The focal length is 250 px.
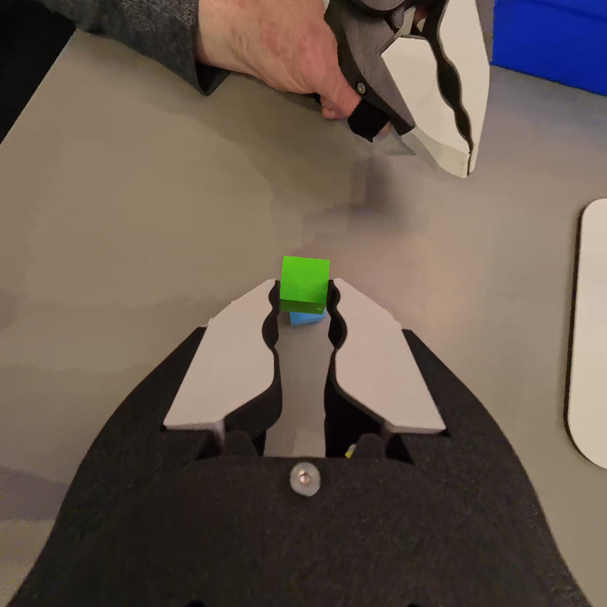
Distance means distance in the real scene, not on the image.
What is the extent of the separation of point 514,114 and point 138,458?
14.94 inches

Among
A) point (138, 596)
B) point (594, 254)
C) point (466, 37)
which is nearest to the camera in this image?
point (138, 596)

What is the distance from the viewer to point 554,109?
0.253m

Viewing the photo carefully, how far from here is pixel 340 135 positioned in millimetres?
235

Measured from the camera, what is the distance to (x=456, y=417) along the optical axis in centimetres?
6.5

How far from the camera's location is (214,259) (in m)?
0.206

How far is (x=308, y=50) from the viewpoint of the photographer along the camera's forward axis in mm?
160

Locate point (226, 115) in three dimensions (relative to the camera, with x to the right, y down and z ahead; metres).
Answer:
(-0.070, -0.172, 0.233)

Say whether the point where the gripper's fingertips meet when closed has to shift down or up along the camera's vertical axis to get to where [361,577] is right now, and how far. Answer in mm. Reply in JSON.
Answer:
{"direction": "down", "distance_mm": 52}

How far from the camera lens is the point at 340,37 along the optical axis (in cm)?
13.2

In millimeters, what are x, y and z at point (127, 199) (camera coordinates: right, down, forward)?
(-146, -87, 212)

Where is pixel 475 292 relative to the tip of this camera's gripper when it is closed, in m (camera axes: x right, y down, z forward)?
(0.142, 0.001, 0.069)

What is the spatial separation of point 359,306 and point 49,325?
228 millimetres

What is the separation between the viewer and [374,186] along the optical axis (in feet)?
0.744

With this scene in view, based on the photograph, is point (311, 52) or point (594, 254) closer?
point (311, 52)

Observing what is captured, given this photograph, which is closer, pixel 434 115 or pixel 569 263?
pixel 434 115

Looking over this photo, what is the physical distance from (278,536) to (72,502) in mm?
41

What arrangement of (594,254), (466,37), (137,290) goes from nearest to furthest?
1. (466,37)
2. (137,290)
3. (594,254)

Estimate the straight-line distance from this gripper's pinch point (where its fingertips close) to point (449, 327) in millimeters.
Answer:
136

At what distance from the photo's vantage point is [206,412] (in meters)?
0.065

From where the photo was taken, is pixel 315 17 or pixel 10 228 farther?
pixel 10 228

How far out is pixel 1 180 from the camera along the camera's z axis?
0.208 metres

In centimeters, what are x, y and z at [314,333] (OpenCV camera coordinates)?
(0.8, 2.3, 19.9)

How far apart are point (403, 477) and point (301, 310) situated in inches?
4.24

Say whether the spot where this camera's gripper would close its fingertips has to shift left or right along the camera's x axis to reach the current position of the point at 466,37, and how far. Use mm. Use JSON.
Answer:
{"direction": "right", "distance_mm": 90}

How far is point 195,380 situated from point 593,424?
0.284 m

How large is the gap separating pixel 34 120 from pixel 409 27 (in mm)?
305
